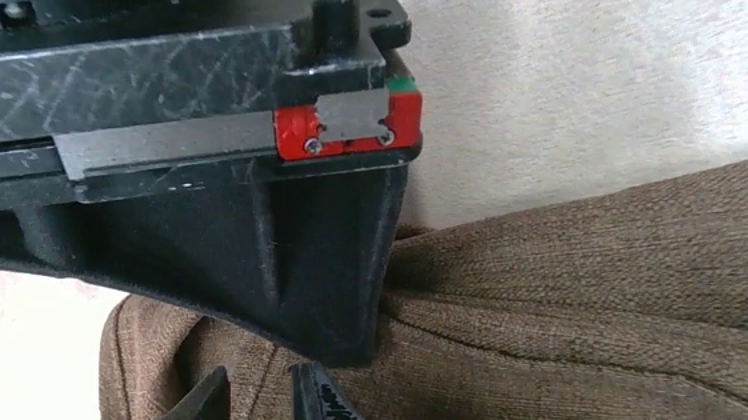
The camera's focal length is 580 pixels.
From the end effector fingertips to the brown woven cloth napkin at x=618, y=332 it is 8 centimetres.
